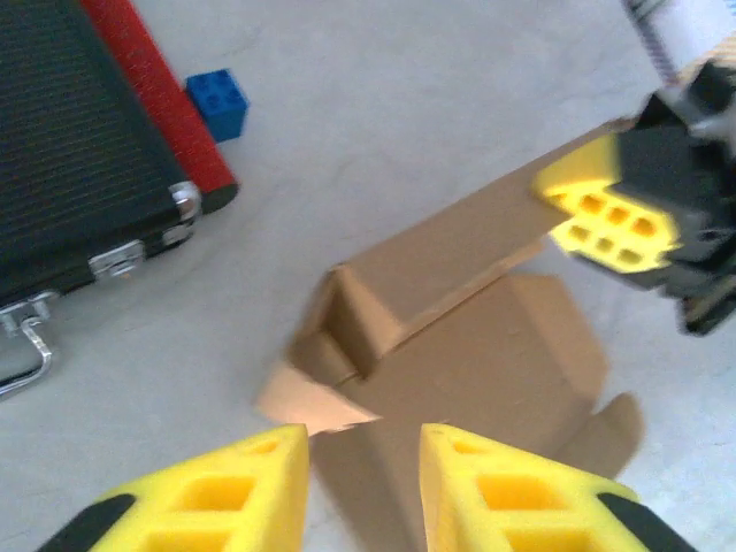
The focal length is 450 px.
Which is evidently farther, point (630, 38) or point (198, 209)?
point (630, 38)

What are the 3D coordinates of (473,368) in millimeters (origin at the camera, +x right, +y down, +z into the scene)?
(87, 71, 351)

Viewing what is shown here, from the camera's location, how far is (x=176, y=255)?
0.296 metres

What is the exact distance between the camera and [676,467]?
0.395 m

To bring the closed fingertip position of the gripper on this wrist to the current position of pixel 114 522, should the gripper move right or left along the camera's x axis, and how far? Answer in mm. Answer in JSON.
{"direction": "left", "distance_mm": 32}

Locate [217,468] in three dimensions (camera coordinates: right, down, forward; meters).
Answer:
(-0.023, 0.030, 0.071)

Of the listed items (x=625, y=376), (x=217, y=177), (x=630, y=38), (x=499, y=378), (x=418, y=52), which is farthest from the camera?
(x=630, y=38)

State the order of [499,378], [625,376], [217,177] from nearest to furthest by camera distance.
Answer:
[217,177], [499,378], [625,376]

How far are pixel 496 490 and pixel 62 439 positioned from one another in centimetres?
25.7

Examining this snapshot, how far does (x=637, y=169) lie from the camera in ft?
0.608

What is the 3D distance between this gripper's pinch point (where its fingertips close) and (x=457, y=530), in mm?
34

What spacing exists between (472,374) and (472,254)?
18.7cm

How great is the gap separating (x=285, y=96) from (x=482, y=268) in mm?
260

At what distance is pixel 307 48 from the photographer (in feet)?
1.296

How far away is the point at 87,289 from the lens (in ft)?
0.884

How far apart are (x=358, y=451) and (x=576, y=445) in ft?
0.622

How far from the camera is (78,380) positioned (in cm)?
25.4

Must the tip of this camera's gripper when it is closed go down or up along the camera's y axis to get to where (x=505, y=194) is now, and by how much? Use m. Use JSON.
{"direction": "up", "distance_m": 0.074}

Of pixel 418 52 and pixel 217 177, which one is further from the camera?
pixel 418 52

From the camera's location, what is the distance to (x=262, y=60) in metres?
0.373

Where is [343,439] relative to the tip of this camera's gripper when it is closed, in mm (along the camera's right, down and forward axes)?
(-13, 72, 205)

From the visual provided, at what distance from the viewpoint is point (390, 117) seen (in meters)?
0.405

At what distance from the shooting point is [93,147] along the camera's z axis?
0.761 feet

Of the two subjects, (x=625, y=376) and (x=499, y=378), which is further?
(x=625, y=376)

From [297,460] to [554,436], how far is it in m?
0.339

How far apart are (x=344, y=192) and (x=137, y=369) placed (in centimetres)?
19.5

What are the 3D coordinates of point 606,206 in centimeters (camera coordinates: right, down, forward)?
(10.5, -3.1, 19.3)
